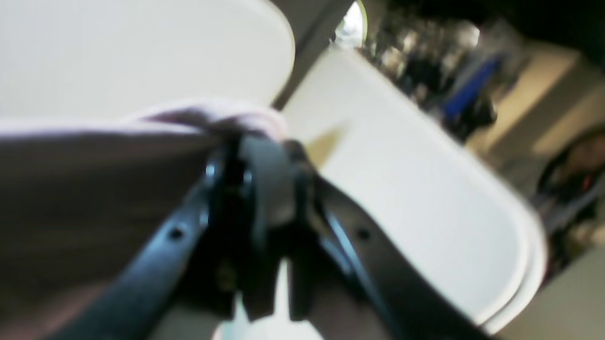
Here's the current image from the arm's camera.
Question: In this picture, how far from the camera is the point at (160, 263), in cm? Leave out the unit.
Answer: 7.3

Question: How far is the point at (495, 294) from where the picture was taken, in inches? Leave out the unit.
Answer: 13.9

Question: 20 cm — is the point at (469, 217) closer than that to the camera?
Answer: no

